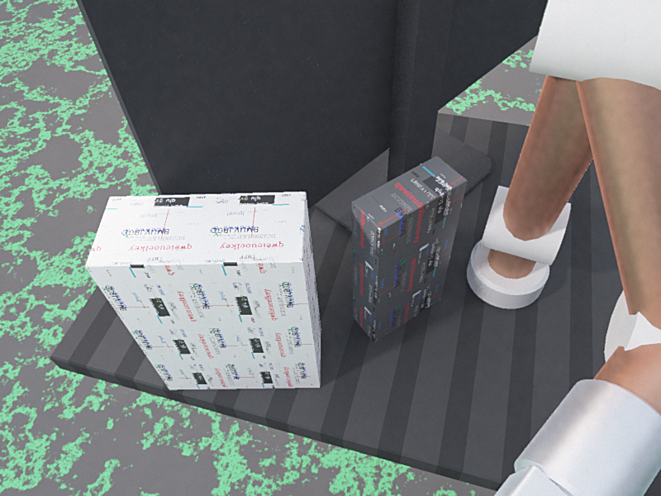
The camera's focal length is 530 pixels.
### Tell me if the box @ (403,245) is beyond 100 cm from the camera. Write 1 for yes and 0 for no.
0

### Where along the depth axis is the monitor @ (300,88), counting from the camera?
The monitor @ (300,88) is at a depth of 46.0 cm.

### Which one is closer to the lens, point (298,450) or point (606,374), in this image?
Comparing how far point (298,450) and point (606,374) are from the camera, the nearer is point (606,374).

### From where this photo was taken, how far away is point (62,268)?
From where the picture was taken, point (62,268) is about 163.1 cm away.

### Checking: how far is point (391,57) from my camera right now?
Looking through the camera, point (391,57) is about 53.3 cm away.

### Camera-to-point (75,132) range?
Along the camera's viewing axis, point (75,132) is 203.5 cm out.

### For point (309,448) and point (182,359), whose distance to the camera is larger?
When point (309,448) and point (182,359) are compared by camera distance, the farther is point (309,448).

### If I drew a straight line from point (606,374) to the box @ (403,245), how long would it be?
Between point (606,374) and the box @ (403,245), the distance is 18.1 cm.

